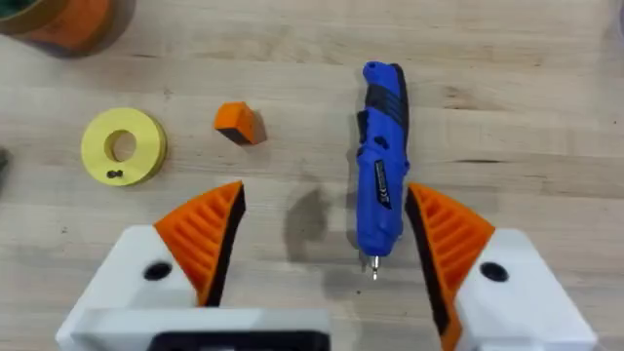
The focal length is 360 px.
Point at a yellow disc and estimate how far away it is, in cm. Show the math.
Pixel: (118, 121)
Endpoints: (81, 147), (166, 147)
Span in the image = 166 - 81 = 85 px
Physical span: about 9.3 cm
Distance = focal length * physical span / span in the image = 360 * 9.3 / 85 = 39.4 cm
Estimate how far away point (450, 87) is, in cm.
40.6
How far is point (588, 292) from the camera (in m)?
0.378
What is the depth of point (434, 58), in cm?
41.0
